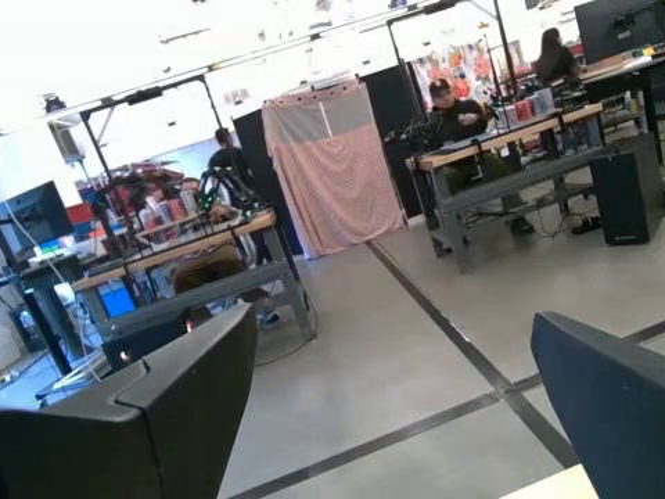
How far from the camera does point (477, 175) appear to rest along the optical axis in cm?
308.7

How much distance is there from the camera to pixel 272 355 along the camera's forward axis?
2.818 m

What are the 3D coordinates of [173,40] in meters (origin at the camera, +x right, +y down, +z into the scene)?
(-1.546, -2.045, 4.516)

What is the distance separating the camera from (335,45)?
4806mm

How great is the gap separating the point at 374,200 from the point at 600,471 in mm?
4083

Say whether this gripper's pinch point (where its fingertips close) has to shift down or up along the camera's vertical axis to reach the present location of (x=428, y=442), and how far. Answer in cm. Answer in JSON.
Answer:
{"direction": "down", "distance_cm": 69.0}

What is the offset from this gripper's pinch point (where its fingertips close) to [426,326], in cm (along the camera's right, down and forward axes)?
(51.1, 41.3, 239.3)

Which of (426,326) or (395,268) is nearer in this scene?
(426,326)

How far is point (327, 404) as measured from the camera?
2098 millimetres

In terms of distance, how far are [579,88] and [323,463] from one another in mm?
3130

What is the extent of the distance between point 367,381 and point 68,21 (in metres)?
4.146

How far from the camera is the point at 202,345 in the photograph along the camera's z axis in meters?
0.083

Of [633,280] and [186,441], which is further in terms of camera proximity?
[633,280]

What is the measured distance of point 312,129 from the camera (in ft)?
12.968

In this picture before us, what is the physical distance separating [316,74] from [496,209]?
2.522 metres

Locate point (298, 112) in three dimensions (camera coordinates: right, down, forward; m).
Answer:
(-0.283, -1.177, 3.915)

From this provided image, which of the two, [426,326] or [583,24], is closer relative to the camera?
[426,326]

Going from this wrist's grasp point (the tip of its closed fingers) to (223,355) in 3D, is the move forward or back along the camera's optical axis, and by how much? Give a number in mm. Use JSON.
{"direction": "back", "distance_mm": 22}

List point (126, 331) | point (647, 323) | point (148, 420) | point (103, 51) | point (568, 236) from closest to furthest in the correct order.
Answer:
point (148, 420), point (647, 323), point (126, 331), point (568, 236), point (103, 51)

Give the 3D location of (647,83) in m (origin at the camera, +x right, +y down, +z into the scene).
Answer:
(2.448, -1.288, 3.304)

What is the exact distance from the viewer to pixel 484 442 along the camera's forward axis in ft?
5.020

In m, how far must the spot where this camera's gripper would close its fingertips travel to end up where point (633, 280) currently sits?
2.646

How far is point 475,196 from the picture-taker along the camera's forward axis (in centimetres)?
295.8

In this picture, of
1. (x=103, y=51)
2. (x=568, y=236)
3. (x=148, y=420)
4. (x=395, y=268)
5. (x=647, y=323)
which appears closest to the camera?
(x=148, y=420)

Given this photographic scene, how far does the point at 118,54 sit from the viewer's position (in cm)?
438.3

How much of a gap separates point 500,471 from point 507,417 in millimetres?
262

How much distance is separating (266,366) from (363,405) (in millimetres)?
883
